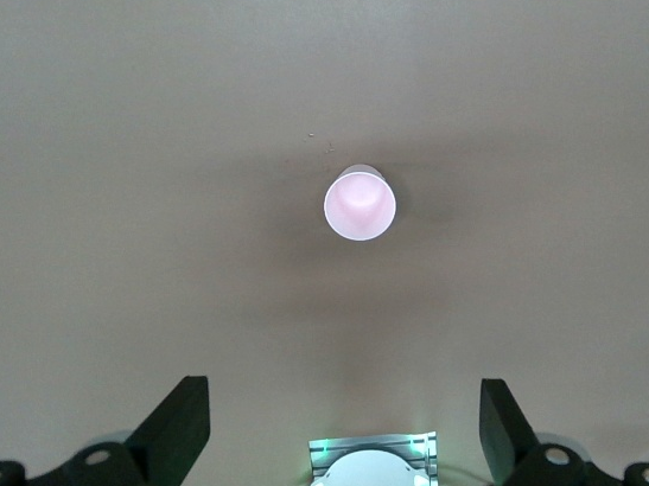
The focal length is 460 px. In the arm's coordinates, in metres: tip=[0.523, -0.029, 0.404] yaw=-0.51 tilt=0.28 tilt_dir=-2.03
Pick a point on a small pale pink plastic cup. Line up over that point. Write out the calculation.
Small pale pink plastic cup: pixel (361, 203)
Spot straight below the gripper: (360, 143)
Offset right in the picture ~ -0.001 m
Offset up in the picture ~ -0.059 m
Picture right, in the arm's axes = (cos(yaw), sin(yaw)) = (cos(-0.51), sin(-0.51)) = (0.873, -0.488)
Picture up, in the arm's axes = (-sin(yaw), cos(yaw)) = (0.488, 0.873)
Move = offset right * picture right + offset up * picture up = -0.001 * (0.873, -0.488) + (-0.059) * (0.488, 0.873) = (-0.030, -0.051) m
Goal = tip + move = (0.523, -0.029) + (-0.030, -0.051) = (0.493, -0.080) m
Distance to move = sqrt((-0.030)**2 + (-0.051)**2) = 0.059 m
Lined up before moving (within 0.02 m)? 0.059 >= 0.02, so no
